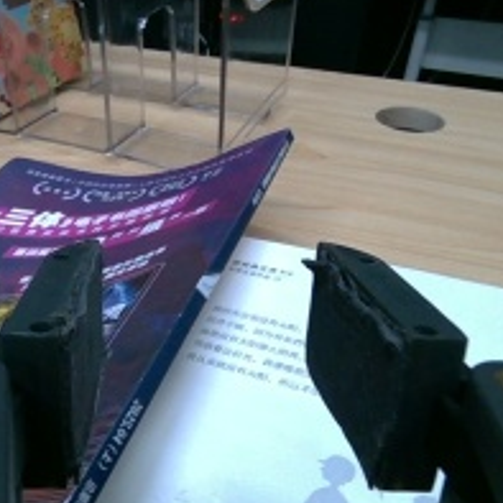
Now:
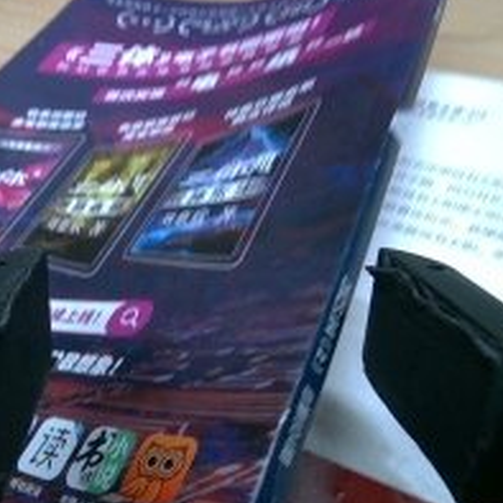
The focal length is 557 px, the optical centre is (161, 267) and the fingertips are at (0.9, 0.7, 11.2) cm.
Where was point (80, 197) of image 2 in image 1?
out of view
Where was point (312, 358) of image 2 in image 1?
[98, 460]
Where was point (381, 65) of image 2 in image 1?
[208, 238]
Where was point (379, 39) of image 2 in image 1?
[213, 217]
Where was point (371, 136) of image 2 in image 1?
[183, 293]
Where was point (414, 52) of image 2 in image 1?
[230, 229]
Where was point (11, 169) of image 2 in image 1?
out of view
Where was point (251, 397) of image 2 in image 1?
[46, 491]
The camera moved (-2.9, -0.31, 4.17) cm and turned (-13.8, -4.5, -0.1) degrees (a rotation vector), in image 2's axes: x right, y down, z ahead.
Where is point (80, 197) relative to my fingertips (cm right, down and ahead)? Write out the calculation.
Match in image 1: out of view, so can't triangulate
Depth by eye: about 19.2 cm
Right of the camera = (x - centre x) * depth / focal length = (80 - 161) * 19.2 / 557 = -2.8 cm
Down from the camera = (y - centre y) * depth / focal length = (197 - 267) * 19.2 / 557 = -2.4 cm
From the fingertips = (right, down, depth) - fingertips = (-2.8, -2.4, 19.2) - (0.9, 0.7, 11.2) = (-3.7, -3.1, 8.0) cm
Is that point where the fingertips would close? no
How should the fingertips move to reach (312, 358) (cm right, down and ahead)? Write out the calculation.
Match in image 1: (98, 460)
Lens distortion: small
With the camera's turn undone = (98, 460) rotated by (13.8, 4.5, 0.1) degrees = (144, 318)
Shift in x = 144 - 312 = -168 px
Pixels from centre = 144 - 161 = -17 px
Depth = (focal length * move right - pixels from centre * move ahead) / shift = (557 * (-2.9) - (-17) * 4.17) / (-168) = (-1615.3 - (-70.89)) / (-168) = -1544.41 / (-168) = 9.2 cm
Right of the camera = (x - centre x) * depth / focal length = (312 - 161) * 9.2 / 557 = 2.5 cm
Down from the camera = (y - centre y) * depth / focal length = (358 - 267) * 9.2 / 557 = 1.5 cm
From the fingertips = (right, down, depth) - fingertips = (2.5, 1.5, 9.2) - (0.9, 0.7, 11.2) = (1.6, 0.8, -2.0) cm
Is that point where the fingertips would close? yes
